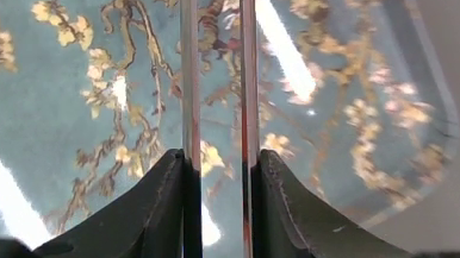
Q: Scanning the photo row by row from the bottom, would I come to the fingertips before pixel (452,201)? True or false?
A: False.
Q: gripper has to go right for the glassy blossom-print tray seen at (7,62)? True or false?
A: false
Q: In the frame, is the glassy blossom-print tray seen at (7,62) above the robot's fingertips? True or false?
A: True.
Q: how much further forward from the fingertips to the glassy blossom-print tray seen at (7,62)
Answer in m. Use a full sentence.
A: In the pointing direction, the distance still to close between the jaws and the glassy blossom-print tray seen at (7,62) is 0.097 m.
